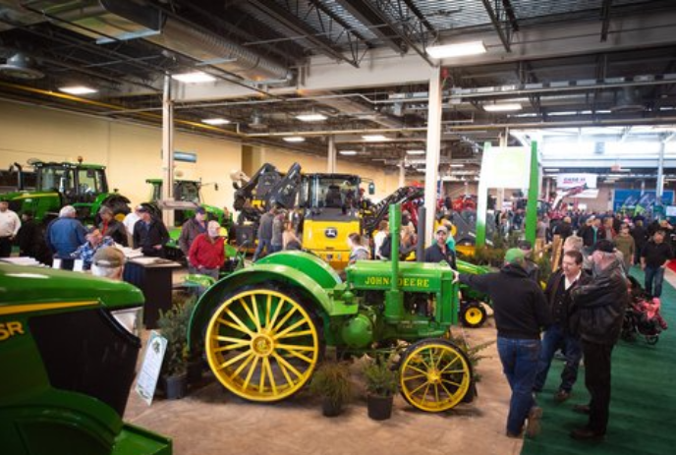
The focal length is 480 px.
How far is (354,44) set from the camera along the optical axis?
10516 mm

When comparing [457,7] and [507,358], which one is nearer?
[507,358]

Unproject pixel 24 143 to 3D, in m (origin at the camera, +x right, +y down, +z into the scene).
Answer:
(-9.36, -2.49, 14.20)

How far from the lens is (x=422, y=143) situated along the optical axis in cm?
2322

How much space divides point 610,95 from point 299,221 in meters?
9.51

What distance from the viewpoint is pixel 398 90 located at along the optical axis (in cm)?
1353

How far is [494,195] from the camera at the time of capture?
105 ft

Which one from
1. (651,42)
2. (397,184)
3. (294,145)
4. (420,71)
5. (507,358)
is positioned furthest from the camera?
(397,184)

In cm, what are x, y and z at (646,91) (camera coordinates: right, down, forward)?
(821, -361, 1270)

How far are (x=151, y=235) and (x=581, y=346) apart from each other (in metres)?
6.25

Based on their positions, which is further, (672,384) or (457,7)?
(457,7)

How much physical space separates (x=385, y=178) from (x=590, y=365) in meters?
34.4

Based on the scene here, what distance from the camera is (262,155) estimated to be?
24219mm

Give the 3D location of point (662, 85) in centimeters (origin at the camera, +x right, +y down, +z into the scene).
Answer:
(842, -367, 1236)

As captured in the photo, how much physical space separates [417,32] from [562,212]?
13159 millimetres

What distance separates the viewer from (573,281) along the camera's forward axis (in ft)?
14.0

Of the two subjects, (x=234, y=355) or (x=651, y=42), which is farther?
(x=651, y=42)

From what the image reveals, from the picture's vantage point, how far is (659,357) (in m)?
5.86

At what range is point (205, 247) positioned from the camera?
6.33 m

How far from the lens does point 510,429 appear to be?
3.64 metres

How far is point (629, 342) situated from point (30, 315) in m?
7.14

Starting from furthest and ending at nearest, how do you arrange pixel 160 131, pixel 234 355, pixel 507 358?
pixel 160 131, pixel 234 355, pixel 507 358

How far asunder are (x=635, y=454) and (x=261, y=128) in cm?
1869
